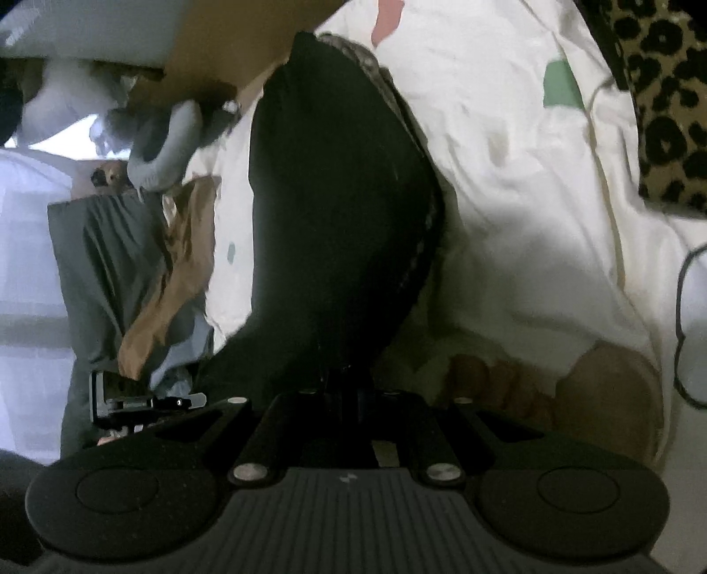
> What's the range from the camera to the spot at pixel x=232, y=235?
57.9 centimeters.
> quick q: the spot at pixel x=332, y=28 under 80 centimeters from the cam?
Yep.
> How far is the spot at pixel x=527, y=225 located from the spot at pixel x=156, y=118?
97.7 centimeters.
> Please compare the spot at pixel x=527, y=225 and the spot at pixel x=302, y=24 and say which is nearer to the camera.
The spot at pixel x=527, y=225.
